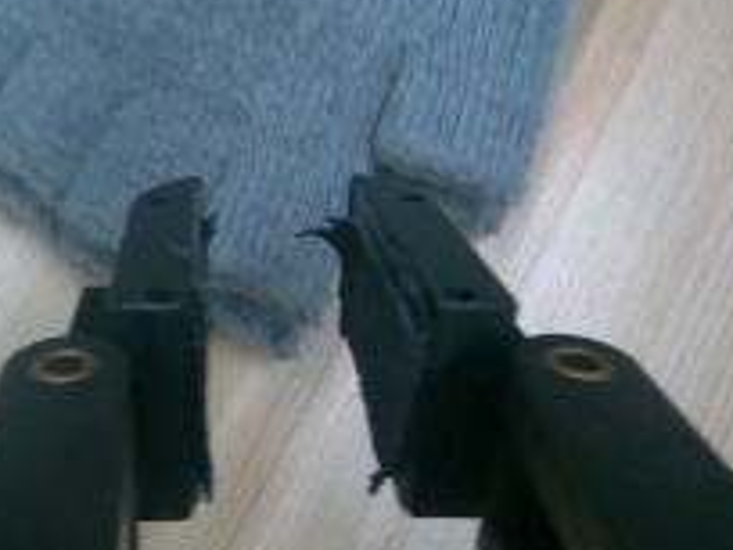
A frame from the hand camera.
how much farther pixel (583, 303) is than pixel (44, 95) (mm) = 23
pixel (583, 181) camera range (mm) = 169
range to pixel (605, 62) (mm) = 176
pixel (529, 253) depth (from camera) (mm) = 164
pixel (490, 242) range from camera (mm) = 162
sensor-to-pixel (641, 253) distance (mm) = 169
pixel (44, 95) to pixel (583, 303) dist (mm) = 113
